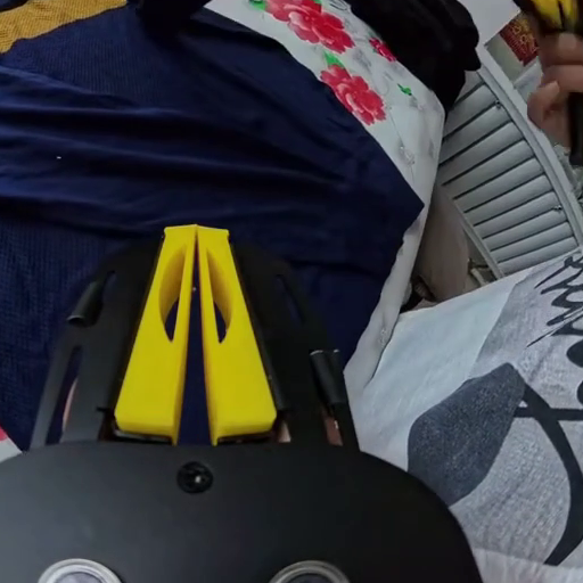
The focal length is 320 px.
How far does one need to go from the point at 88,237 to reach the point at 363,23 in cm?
81.2

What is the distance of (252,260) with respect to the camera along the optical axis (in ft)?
0.344

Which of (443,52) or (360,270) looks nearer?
(360,270)

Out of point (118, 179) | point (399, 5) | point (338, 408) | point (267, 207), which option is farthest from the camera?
point (399, 5)

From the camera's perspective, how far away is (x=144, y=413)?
62 millimetres

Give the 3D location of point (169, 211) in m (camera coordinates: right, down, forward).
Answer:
(-0.108, -0.070, 0.264)

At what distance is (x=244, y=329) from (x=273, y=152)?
0.996 feet

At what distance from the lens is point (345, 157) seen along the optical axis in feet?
1.333

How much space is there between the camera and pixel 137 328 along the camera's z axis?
0.249 ft

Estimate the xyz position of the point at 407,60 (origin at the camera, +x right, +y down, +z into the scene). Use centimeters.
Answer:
(31.6, -52.4, 63.4)

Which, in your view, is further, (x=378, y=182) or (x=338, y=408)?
(x=378, y=182)

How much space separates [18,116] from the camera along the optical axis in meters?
0.190

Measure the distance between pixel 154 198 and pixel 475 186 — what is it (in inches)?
76.26

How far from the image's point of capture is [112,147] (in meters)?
0.238

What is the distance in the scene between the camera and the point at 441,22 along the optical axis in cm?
59.4

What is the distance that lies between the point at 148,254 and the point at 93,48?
1.175 ft

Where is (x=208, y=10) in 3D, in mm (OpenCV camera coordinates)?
(-101, -422, 353)

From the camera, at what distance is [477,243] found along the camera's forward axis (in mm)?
1930

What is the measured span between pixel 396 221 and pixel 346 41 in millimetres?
430

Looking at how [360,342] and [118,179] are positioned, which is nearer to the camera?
[118,179]

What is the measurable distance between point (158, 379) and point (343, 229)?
32.1cm

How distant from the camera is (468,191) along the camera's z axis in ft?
5.738

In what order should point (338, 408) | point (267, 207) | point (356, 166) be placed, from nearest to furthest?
1. point (338, 408)
2. point (267, 207)
3. point (356, 166)
